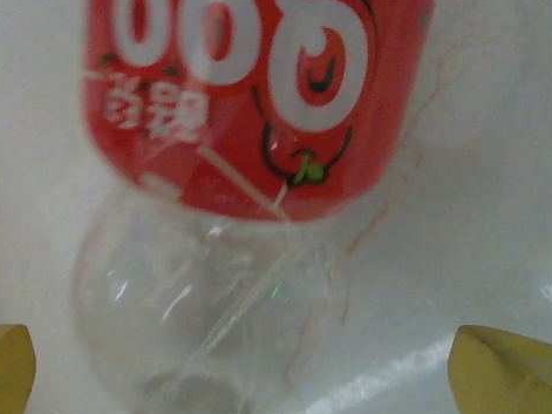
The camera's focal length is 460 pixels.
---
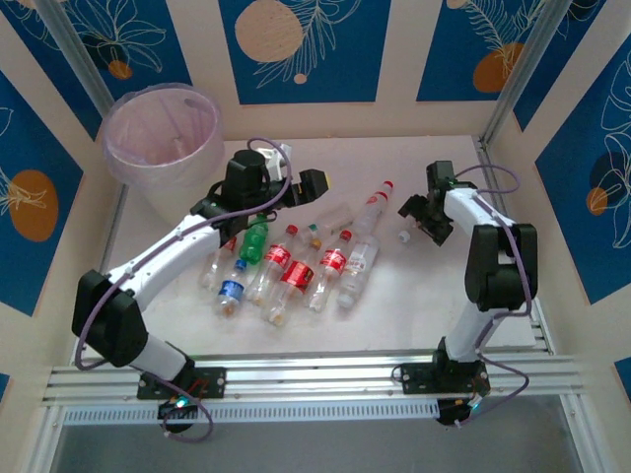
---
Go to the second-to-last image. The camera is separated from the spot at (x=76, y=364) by 16.0 cm.
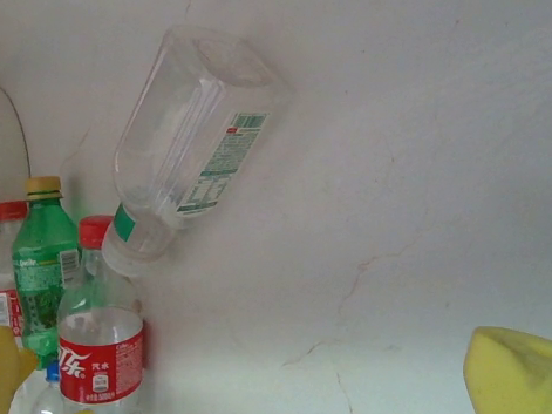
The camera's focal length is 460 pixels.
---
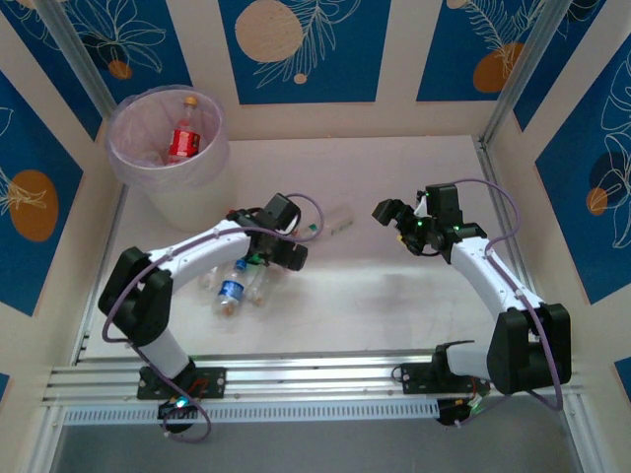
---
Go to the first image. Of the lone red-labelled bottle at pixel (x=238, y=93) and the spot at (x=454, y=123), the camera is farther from the spot at (x=454, y=123).
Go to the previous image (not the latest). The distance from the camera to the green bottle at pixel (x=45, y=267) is 36.3 cm.
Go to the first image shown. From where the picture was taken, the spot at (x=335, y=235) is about 12.9 cm away.
